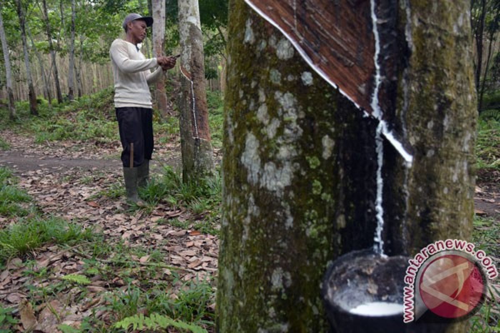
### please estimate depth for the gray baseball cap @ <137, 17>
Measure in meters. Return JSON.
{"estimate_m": 4.088}

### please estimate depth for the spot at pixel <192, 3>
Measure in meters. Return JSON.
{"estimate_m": 4.113}

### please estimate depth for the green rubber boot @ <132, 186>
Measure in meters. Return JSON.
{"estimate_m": 4.275}

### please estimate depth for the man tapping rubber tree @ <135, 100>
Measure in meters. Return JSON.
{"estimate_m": 4.107}

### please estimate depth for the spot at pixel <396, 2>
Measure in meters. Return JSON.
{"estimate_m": 1.874}

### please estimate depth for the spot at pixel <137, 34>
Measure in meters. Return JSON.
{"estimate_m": 4.148}

